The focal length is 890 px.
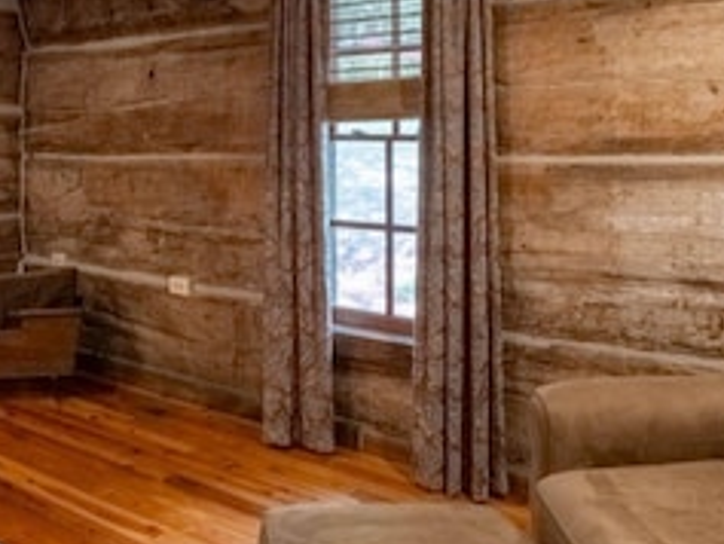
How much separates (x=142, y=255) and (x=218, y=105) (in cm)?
96

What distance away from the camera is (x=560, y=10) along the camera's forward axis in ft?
10.6

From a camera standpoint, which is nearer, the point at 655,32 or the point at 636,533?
the point at 636,533

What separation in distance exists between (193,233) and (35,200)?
1.32 meters

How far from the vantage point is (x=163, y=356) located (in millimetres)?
4642

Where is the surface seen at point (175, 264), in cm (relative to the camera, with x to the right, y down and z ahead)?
(-97, -5, 453)

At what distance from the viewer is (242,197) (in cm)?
423

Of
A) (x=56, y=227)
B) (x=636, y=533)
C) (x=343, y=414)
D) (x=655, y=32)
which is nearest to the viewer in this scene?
(x=636, y=533)

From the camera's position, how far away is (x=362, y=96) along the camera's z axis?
12.2 feet

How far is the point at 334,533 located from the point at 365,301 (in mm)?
1924

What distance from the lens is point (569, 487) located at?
2.36m

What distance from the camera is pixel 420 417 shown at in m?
3.57

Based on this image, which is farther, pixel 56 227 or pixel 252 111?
pixel 56 227

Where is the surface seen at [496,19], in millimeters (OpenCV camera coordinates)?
(507, -972, 3350)

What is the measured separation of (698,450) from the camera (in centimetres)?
256

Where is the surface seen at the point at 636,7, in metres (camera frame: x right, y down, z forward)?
(0.94, -0.92, 3.07)

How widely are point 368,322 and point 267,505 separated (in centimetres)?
93

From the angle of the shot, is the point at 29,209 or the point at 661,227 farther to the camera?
the point at 29,209

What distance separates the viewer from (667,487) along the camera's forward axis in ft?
7.70

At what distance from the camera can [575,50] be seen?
3219mm

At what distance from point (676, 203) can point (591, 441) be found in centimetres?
101

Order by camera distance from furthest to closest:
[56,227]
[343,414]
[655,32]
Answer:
[56,227]
[343,414]
[655,32]

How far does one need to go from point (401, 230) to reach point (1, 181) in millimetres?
2624
